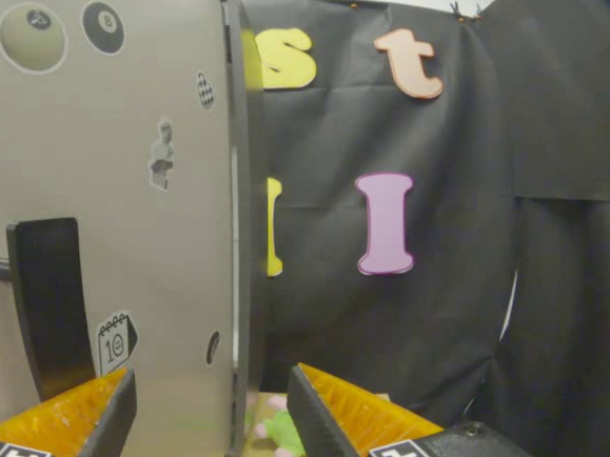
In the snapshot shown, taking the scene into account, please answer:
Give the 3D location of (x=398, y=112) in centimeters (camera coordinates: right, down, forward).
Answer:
(29.4, -38.1, 93.7)

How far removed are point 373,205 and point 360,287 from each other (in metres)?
0.27

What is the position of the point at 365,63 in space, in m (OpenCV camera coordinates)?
(0.218, -0.560, 0.928)

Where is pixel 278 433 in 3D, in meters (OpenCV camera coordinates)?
(-0.021, 0.466, 0.581)

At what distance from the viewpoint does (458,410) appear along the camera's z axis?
100.7 centimetres

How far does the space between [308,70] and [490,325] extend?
1.05m

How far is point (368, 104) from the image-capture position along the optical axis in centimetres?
93.9

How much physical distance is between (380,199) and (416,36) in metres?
0.64

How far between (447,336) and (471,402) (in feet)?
1.18

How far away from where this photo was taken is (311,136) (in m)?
0.95

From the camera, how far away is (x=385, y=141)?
94.4 cm

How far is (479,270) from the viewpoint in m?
0.96

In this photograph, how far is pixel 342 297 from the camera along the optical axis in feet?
3.21

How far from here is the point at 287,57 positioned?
930 mm

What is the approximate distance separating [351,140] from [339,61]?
0.29 metres

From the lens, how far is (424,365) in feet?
3.28

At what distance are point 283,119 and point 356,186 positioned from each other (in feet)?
0.97

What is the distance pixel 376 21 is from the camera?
91.2cm
